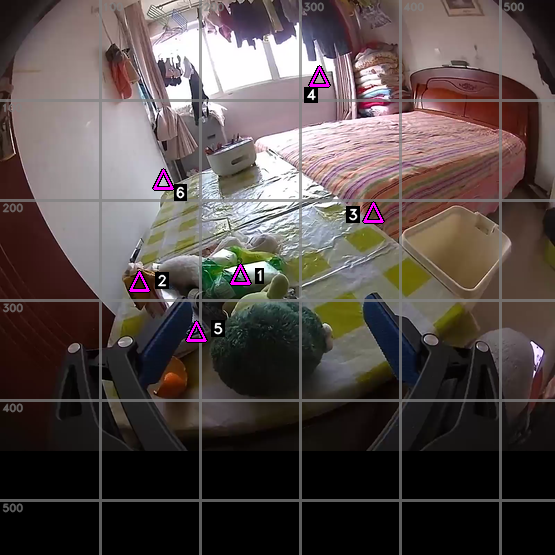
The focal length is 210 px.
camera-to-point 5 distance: 244 millimetres.
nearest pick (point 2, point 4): Point 2.
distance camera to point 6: 1436 millimetres.
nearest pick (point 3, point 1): Point 1.
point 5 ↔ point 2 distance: 130 millimetres.
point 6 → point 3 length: 1512 millimetres.
